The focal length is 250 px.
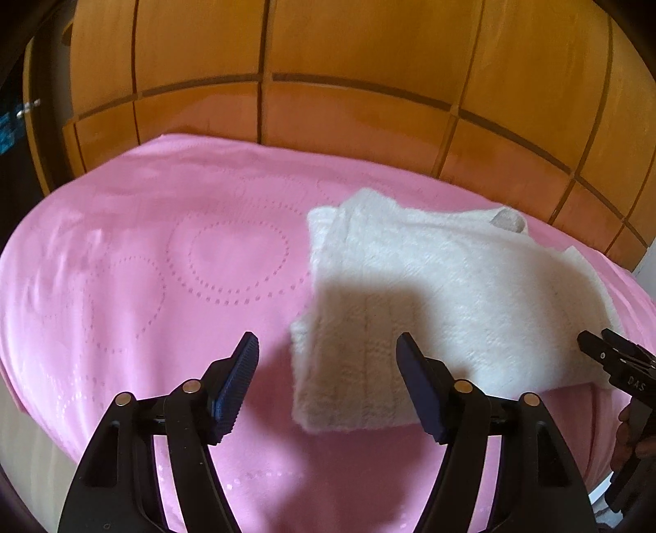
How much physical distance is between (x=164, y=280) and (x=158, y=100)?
52.8cm

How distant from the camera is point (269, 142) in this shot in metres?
0.483

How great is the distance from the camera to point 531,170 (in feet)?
1.375

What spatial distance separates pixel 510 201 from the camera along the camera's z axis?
489 millimetres

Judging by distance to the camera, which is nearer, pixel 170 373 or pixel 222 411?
pixel 222 411

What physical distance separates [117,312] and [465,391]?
240 mm

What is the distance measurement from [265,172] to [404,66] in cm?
33.5

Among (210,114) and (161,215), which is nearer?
(161,215)

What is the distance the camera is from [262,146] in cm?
45.5

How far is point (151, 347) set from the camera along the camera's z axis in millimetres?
149

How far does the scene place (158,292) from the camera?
0.183 metres

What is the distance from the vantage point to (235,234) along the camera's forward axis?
9.90 inches

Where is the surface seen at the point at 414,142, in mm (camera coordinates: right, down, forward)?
(182, -264, 451)

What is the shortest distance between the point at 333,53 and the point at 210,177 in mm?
323

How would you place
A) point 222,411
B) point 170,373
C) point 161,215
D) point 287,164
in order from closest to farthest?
point 222,411 → point 170,373 → point 161,215 → point 287,164

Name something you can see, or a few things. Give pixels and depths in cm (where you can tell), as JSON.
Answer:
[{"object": "glossy orange-brown wooden panel wall", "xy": [328, 82], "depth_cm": 38.7}, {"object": "pink bedspread", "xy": [163, 263], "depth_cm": 20.5}, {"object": "small white sweater", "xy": [443, 295]}]

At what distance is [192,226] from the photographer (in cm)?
24.6

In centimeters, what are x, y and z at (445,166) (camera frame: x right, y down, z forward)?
(25.8, -22.6, 47.3)
